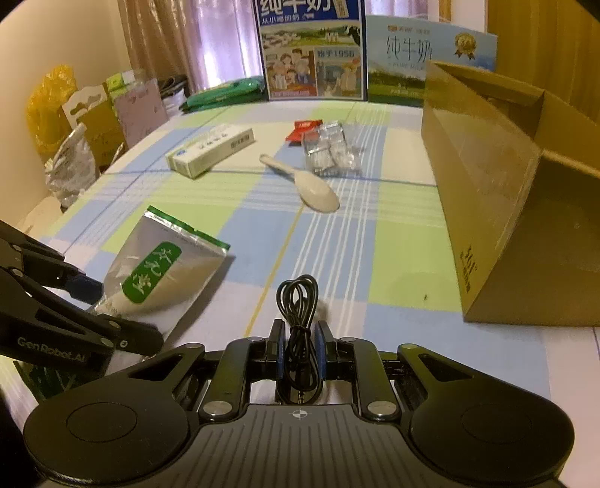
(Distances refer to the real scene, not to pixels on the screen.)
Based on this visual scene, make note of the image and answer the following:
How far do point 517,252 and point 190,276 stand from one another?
0.211 metres

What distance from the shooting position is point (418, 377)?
0.221 ft

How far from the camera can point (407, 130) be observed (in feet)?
1.324

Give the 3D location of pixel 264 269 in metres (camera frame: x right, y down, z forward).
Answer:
(-0.027, 0.008, 0.226)

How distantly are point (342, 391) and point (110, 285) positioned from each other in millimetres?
161

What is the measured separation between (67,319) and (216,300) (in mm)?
126

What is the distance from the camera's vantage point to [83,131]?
0.818m

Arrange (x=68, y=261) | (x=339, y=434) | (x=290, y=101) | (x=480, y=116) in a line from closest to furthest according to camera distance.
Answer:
(x=339, y=434), (x=480, y=116), (x=68, y=261), (x=290, y=101)

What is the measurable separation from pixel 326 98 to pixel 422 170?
0.336 m

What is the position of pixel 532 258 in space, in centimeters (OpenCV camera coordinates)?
(13.1, -0.1, 11.7)

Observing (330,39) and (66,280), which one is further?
(330,39)

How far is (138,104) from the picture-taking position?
100.0cm

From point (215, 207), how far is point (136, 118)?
1.118 metres

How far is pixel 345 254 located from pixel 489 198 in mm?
123

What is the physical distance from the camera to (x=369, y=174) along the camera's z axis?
314 millimetres

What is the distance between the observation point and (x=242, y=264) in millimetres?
232

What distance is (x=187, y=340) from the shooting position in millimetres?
184

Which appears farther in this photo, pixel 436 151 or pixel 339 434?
pixel 436 151

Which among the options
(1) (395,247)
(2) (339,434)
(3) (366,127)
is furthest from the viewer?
(3) (366,127)

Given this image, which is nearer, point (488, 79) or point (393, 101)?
point (488, 79)

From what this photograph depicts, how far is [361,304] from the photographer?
0.635 feet

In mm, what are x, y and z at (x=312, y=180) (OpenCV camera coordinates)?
(15, -81, 283)

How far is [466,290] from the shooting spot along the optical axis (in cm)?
17.3
